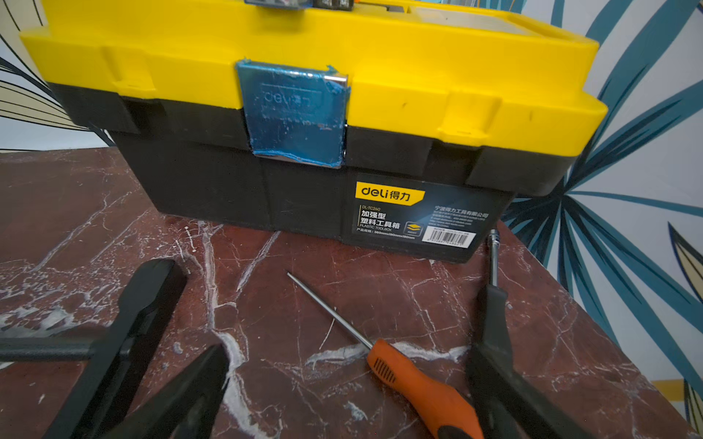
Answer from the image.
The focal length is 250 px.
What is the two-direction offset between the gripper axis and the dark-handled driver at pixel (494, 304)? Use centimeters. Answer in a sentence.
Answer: To center the dark-handled driver at pixel (494, 304) on the tool axis, the gripper moves 12.1 cm to the right and 6.4 cm down.
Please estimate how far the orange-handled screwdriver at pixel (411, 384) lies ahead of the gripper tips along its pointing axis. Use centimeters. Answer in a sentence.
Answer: Along the tool axis, the orange-handled screwdriver at pixel (411, 384) sits beyond the tool tip by 3.5 cm.
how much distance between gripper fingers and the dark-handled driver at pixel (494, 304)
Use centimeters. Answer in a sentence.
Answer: The gap from the gripper tips to the dark-handled driver at pixel (494, 304) is around 16.4 cm.
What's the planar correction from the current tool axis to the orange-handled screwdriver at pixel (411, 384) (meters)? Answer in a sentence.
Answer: The alignment correction needed for the orange-handled screwdriver at pixel (411, 384) in the end effector's frame is 0.042 m to the right and 0.073 m down.
